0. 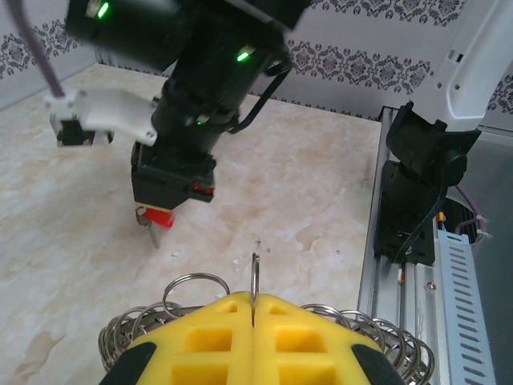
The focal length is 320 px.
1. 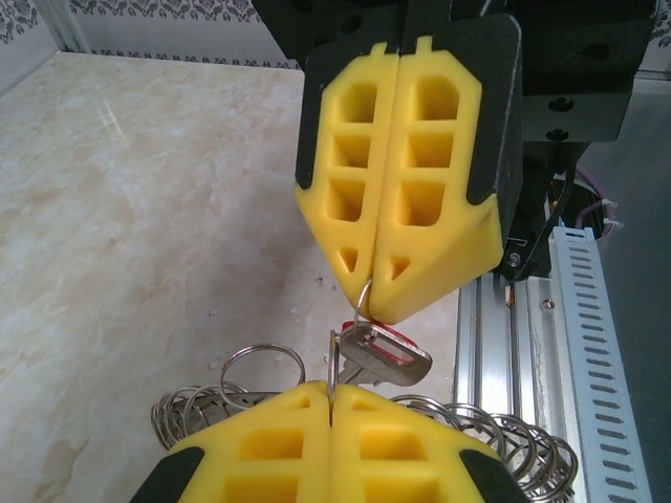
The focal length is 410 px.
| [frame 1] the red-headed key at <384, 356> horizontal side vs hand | right |
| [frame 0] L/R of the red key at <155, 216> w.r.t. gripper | left |
